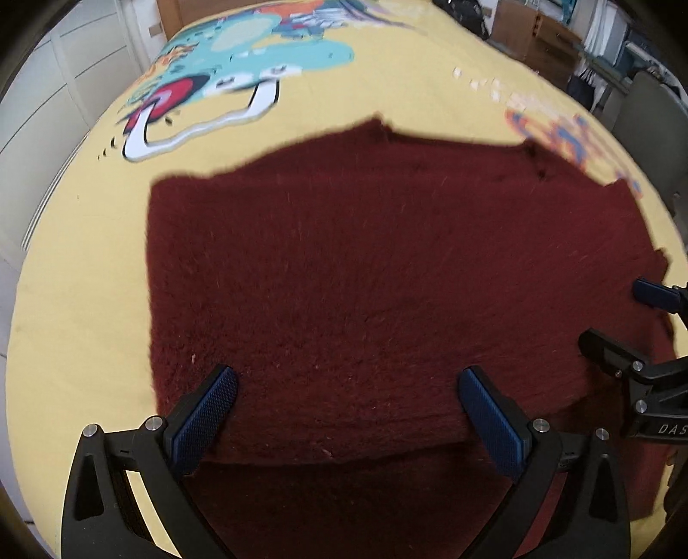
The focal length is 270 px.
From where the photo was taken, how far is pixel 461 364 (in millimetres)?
120

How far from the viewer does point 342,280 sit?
131 millimetres

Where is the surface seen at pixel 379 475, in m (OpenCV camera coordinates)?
(0.014, 0.082, 0.101)

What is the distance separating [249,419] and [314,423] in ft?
0.100

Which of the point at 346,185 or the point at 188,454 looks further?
the point at 346,185

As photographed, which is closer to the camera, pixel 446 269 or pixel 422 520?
pixel 422 520

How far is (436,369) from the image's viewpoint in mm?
119

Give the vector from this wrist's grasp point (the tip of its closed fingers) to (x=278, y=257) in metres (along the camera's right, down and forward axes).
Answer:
(-0.035, -0.053, 0.002)

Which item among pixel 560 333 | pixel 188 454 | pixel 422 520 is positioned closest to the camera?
pixel 188 454

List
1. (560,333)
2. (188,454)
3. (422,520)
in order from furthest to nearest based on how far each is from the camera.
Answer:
(560,333), (422,520), (188,454)

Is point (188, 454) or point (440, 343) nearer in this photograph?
point (188, 454)

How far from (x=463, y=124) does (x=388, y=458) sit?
0.308 metres

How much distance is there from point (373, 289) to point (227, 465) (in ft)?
0.370

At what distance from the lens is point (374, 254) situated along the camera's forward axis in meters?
0.136

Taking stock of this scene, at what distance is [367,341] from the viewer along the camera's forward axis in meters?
0.123

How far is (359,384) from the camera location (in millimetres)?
116

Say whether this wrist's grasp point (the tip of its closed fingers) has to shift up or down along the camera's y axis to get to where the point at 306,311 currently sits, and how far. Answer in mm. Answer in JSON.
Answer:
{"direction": "up", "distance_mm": 27}

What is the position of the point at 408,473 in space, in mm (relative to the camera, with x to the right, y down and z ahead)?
(28, 82, 101)

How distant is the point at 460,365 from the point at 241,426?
0.108 metres

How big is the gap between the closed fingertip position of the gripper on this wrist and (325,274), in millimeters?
46

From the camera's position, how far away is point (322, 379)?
0.382 ft

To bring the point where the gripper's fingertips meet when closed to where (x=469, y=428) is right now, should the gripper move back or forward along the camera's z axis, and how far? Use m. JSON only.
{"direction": "back", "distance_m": 0.023}

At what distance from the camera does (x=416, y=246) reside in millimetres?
139

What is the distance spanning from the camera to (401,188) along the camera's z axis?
150 millimetres

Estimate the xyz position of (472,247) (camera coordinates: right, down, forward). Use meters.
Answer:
(0.072, -0.027, 0.141)

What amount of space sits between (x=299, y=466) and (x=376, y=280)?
9.6cm

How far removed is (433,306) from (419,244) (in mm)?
35
